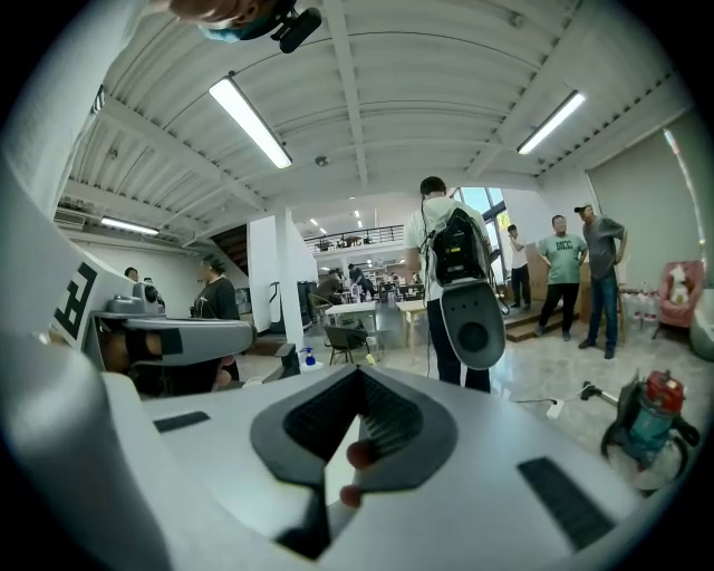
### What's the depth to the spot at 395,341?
The spot at 395,341 sits 252.8 centimeters from the camera.

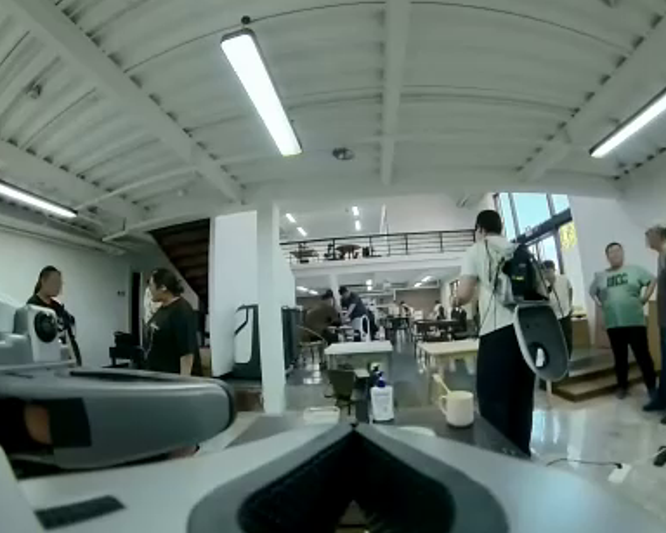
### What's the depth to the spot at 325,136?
The spot at 325,136 sits 238.8 centimeters from the camera.

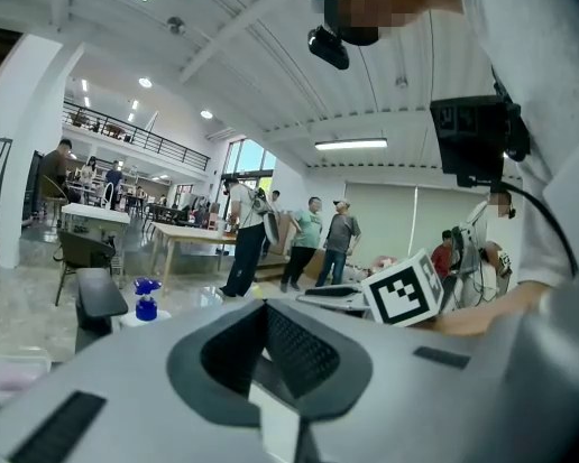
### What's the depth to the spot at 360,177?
The spot at 360,177 sits 381.2 centimeters from the camera.

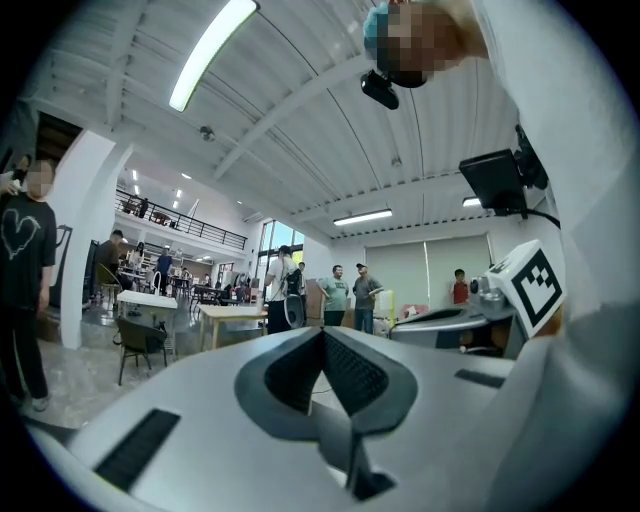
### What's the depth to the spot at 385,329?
The spot at 385,329 sits 324.5 centimeters from the camera.

